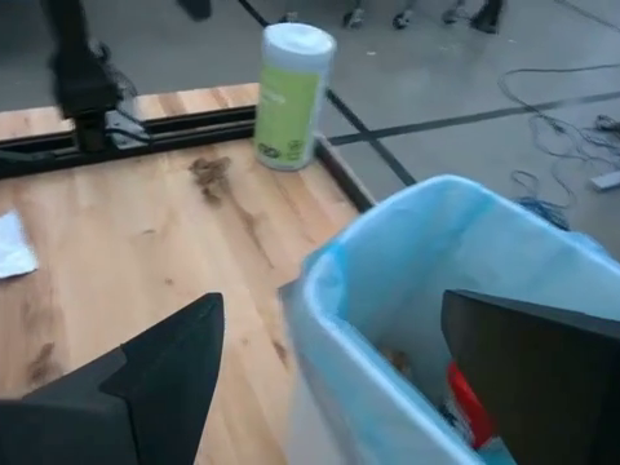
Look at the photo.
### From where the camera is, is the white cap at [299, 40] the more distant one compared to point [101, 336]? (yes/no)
yes

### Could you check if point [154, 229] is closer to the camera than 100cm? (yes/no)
yes

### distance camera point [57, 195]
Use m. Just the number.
0.613

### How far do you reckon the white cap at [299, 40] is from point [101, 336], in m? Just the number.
0.486

